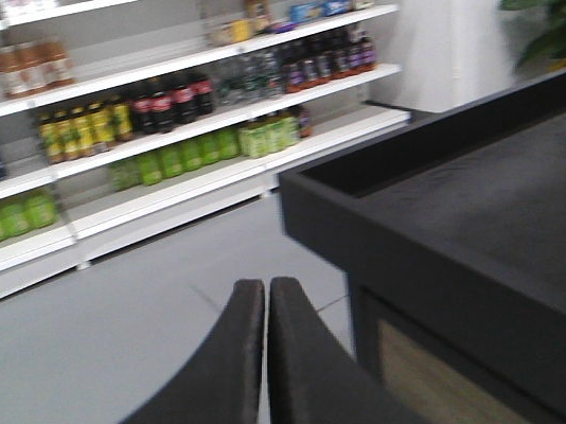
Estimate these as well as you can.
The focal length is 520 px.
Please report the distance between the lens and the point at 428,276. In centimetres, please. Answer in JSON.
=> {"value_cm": 57.4}
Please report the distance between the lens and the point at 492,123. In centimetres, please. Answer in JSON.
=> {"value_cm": 93.6}
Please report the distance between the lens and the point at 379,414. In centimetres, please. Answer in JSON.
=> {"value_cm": 7.7}
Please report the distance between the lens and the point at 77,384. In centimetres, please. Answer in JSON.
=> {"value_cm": 161.0}
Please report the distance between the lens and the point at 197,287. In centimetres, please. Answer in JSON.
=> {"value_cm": 195.6}
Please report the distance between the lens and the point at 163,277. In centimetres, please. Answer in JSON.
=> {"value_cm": 203.8}
